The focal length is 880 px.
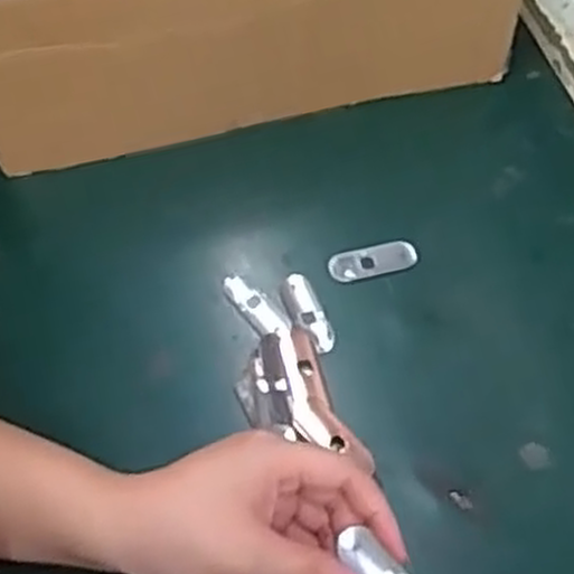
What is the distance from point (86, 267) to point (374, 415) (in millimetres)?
186

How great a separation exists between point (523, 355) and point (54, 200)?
0.958 ft

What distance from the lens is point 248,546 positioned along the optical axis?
393mm

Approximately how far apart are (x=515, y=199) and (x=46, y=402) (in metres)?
0.294

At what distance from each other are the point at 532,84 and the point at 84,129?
0.963ft

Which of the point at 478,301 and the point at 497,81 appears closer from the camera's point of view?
the point at 478,301

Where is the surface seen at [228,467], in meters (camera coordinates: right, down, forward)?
(-0.026, 0.077, 0.397)

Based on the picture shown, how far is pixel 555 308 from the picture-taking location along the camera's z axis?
1.641 ft

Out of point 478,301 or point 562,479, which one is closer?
point 562,479

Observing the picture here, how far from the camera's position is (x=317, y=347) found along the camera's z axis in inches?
19.19

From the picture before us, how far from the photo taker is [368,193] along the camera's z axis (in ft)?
1.745

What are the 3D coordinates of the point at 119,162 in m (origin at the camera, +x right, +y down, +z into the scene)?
(-0.107, -0.079, 0.553)

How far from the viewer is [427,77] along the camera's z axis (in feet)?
1.841

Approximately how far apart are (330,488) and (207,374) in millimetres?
103

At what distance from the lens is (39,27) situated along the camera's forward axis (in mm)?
464

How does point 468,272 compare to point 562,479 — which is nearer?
point 562,479

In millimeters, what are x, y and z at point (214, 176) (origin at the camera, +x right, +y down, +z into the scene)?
(-46, -70, 545)

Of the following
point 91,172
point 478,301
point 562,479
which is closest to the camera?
point 562,479

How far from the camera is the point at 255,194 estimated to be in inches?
21.15

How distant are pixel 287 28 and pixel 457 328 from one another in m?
0.197

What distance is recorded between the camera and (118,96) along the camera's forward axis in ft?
1.699

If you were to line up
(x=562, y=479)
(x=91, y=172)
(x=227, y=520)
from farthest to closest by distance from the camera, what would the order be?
(x=91, y=172) → (x=562, y=479) → (x=227, y=520)

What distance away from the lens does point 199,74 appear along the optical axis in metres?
0.517
